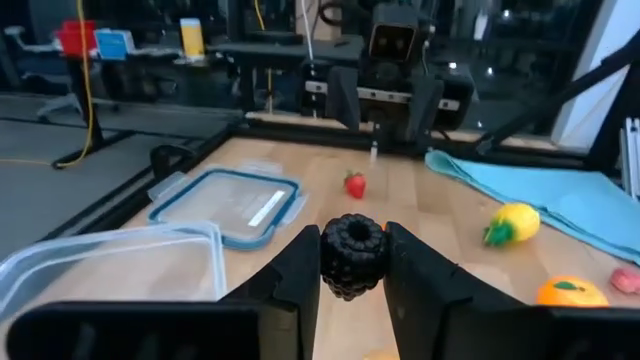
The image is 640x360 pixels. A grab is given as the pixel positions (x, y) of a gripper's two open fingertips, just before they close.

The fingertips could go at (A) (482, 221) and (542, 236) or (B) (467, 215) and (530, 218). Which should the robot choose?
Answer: A

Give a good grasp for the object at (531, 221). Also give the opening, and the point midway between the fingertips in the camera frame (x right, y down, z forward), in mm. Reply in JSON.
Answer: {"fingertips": [[474, 225], [547, 237]], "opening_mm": 88, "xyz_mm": [241, 62, 413]}

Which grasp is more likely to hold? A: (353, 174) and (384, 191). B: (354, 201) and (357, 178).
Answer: B

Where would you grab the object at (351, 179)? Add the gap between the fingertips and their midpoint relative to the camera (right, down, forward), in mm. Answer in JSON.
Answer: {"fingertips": [[339, 180], [372, 197]], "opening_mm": 70, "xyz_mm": [51, 8, 510]}

